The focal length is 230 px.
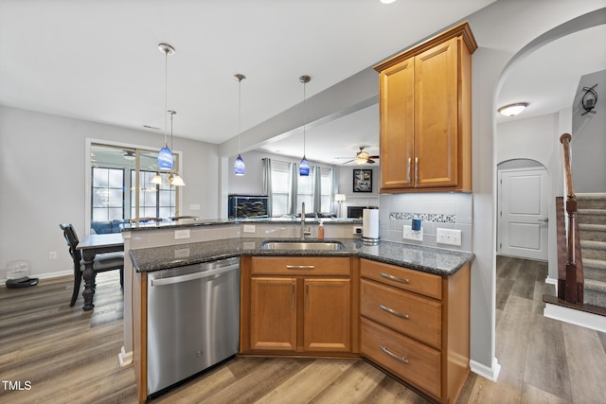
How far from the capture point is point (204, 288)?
1682 mm

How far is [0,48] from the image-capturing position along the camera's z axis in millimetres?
2262

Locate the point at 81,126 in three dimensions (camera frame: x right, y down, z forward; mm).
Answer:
(-4013, -1375, 4254)

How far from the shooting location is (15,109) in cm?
372

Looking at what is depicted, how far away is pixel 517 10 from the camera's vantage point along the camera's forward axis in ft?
5.26

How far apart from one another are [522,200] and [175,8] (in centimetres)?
682

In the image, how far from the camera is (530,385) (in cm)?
162

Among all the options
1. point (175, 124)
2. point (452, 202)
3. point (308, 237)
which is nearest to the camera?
point (452, 202)

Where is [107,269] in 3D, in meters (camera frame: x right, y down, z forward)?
(-2.42, 0.83, 2.90)

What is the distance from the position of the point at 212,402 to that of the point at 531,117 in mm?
6115

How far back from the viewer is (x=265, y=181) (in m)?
6.69

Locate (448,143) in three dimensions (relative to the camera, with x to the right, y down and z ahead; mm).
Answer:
(1028, -415, 1657)

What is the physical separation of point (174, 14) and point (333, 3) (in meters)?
1.24

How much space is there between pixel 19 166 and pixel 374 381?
574 centimetres

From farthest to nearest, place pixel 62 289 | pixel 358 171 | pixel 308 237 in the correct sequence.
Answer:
1. pixel 358 171
2. pixel 62 289
3. pixel 308 237

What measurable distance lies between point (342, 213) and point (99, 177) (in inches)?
281

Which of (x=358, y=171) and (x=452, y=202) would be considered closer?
(x=452, y=202)

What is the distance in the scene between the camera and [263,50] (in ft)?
7.45

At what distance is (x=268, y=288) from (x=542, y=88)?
4.30 metres

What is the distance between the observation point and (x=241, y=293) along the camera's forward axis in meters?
1.88

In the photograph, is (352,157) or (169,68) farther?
(352,157)

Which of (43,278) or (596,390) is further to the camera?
(43,278)

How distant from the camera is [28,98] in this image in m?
3.38
